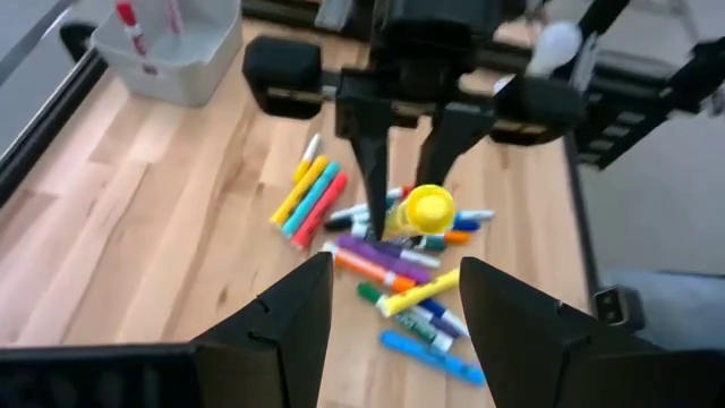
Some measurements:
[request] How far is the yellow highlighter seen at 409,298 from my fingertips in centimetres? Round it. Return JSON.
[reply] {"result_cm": 31}
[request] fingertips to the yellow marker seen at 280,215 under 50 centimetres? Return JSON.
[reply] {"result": true}
